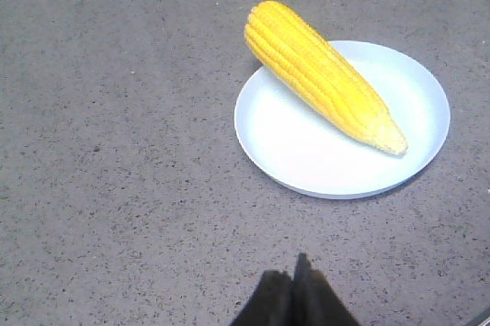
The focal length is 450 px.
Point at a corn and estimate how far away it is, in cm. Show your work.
Location: (285, 43)
Edge pixels: (308, 103), (346, 61)
Apparent size = sqrt((346 - 308)^2 + (103 - 61)^2) = 57 px
Real size: about 4.6 cm
Distance = focal length * real size / apparent size = 450 * 4.6 / 57 = 36.3 cm
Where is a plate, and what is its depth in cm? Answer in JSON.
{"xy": [299, 149], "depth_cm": 38.5}
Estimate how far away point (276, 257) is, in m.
0.332
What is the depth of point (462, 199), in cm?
35.2
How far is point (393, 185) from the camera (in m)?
0.346
